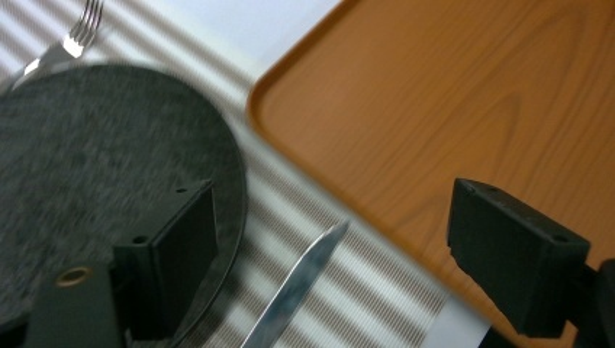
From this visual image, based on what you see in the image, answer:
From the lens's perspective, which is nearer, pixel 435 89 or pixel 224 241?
pixel 224 241

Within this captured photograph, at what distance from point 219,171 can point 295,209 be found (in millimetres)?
56

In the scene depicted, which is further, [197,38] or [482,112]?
[197,38]

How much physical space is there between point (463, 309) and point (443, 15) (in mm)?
228

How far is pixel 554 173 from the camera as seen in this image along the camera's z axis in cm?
21.6

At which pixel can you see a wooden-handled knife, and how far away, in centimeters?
[298,289], 19.4 centimeters

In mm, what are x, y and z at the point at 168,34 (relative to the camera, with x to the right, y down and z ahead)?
(-118, -119, 266)

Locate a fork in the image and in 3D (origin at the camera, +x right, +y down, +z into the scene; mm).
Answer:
(73, 36), at (-200, -117, 266)

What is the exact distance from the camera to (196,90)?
0.22 metres

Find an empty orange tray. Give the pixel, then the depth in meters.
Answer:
[450,93], 0.238 meters

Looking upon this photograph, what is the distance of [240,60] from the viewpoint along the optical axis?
255 mm

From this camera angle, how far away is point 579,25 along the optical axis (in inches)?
10.10

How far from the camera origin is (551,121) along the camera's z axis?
22.9cm

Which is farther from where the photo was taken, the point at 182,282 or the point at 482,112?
the point at 482,112

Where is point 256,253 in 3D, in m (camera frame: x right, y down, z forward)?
(-0.033, 0.051, 0.203)

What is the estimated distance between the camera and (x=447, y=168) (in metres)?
0.22

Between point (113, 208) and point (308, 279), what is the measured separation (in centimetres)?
13.9

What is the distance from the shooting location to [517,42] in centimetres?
25.2

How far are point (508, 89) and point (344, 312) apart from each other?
204 mm

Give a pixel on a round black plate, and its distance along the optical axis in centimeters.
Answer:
(87, 167), 22.0 centimeters

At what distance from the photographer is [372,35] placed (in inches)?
10.07
